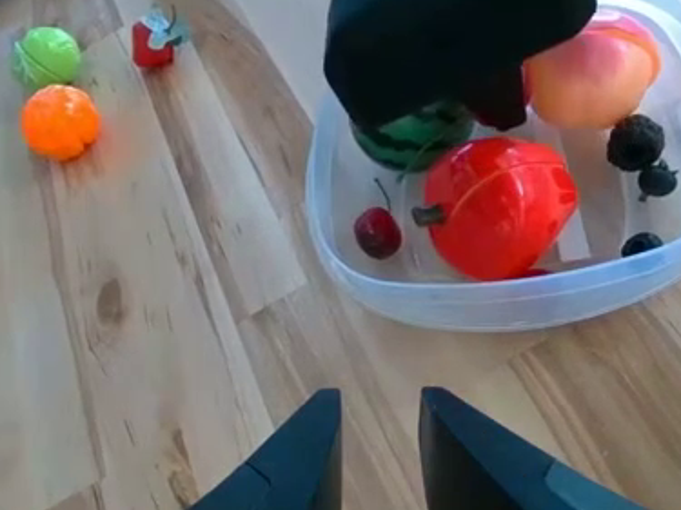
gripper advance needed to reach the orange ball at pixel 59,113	341mm
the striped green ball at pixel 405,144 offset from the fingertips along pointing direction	198mm
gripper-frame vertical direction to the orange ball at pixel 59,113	up
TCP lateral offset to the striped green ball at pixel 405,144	26mm to the right
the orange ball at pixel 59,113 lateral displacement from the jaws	202mm to the left
